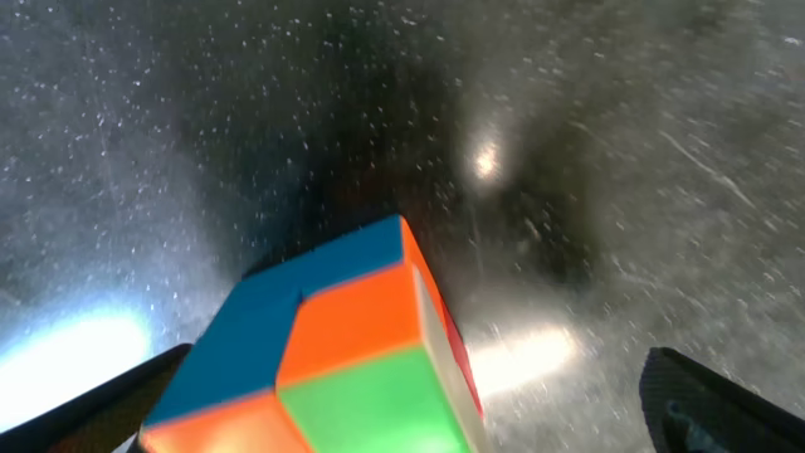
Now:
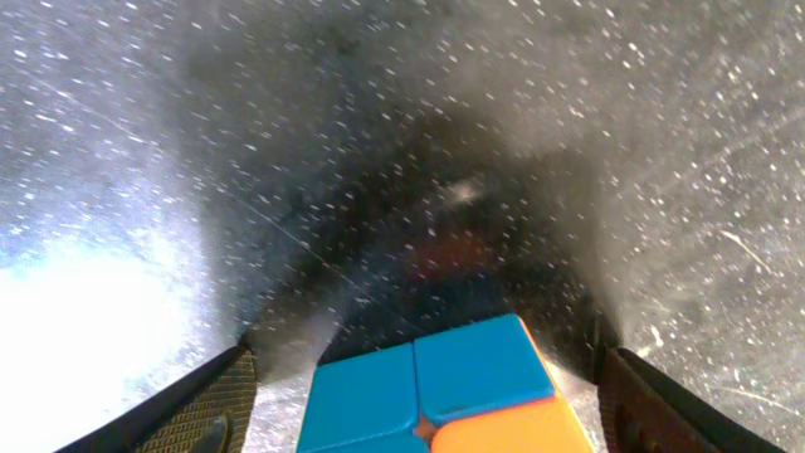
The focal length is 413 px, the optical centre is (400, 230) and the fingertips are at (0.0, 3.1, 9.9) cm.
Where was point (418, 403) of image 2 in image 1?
[300, 289]
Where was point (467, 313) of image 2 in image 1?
[355, 221]
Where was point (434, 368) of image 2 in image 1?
[320, 264]
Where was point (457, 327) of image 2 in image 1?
[347, 233]
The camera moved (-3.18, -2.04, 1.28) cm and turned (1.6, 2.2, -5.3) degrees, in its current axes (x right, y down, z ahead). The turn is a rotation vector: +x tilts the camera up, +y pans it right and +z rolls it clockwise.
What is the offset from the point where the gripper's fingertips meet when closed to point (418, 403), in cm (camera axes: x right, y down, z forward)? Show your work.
Same point in image 1: (300, 289)
Lens distortion: small
With the camera's turn undone = (300, 289) rotated by (-1.6, -2.2, 5.3) degrees = (277, 291)
Disparity in x = 277 - 418 = -141 px
Pixels from centre = 277 - 400 = -123 px
Depth = (focal length * move right - pixels from centre * move ahead) / disparity = (413 * (-3.18) - (-123) * 1.28) / (-141) = (-1313.34 - (-157.44)) / (-141) = -1155.9 / (-141) = 8.2 cm
Right of the camera = (x - centre x) * depth / focal length = (418 - 400) * 8.2 / 413 = 0.4 cm
Down from the camera = (y - centre y) * depth / focal length = (403 - 230) * 8.2 / 413 = 3.4 cm
From the fingertips = (right, down, depth) - fingertips = (0.4, 3.4, 8.2) - (0.0, 3.1, 9.9) = (0.4, 0.3, -1.7) cm
Is that point where the fingertips would close? yes
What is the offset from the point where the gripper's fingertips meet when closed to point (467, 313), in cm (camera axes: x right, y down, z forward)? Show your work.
Same point in image 1: (355, 221)
Lens distortion: small
With the camera's turn undone = (355, 221) rotated by (-1.6, -2.2, 5.3) degrees = (339, 228)
Disparity in x = 339 - 467 = -128 px
Pixels from centre = 339 - 400 = -61 px
Depth = (focal length * move right - pixels from centre * move ahead) / disparity = (413 * (-3.18) - (-61) * 1.28) / (-128) = (-1313.34 - (-78.08)) / (-128) = -1235.26 / (-128) = 9.7 cm
Right of the camera = (x - centre x) * depth / focal length = (467 - 400) * 9.7 / 413 = 1.6 cm
Down from the camera = (y - centre y) * depth / focal length = (313 - 230) * 9.7 / 413 = 1.9 cm
From the fingertips = (right, down, depth) - fingertips = (1.6, 1.9, 9.7) - (0.0, 3.1, 9.9) = (1.6, -1.2, -0.2) cm
Is that point where the fingertips would close? maybe
